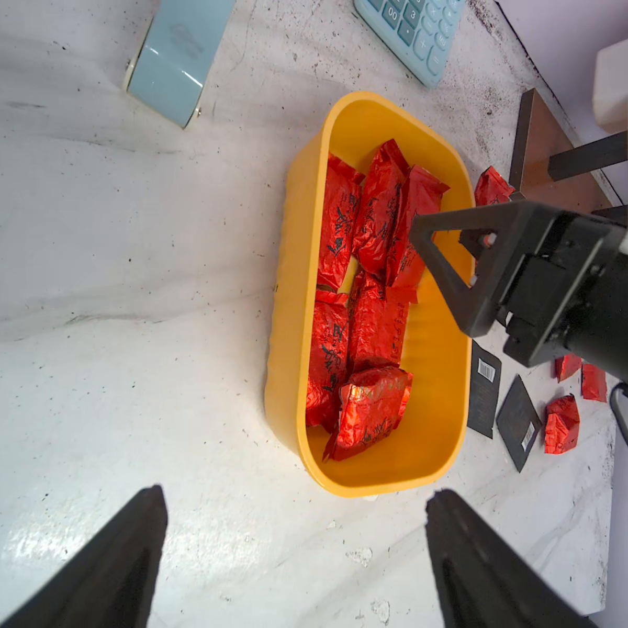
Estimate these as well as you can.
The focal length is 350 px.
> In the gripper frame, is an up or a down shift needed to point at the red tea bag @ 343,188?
up
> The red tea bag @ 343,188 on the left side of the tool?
Nope.
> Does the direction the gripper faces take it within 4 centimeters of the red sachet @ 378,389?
Nope.
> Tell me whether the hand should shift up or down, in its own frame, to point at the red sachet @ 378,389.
down
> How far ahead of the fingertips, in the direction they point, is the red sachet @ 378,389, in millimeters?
142
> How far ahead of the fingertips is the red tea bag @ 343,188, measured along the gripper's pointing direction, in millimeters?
216
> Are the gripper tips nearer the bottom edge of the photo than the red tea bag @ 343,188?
Yep.
